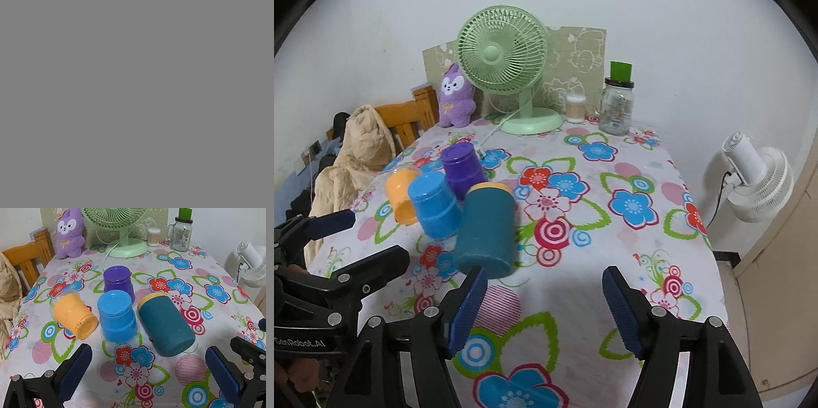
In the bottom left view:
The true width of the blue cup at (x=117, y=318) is two inches.
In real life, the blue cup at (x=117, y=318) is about four inches long.
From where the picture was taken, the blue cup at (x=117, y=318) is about eight inches away.
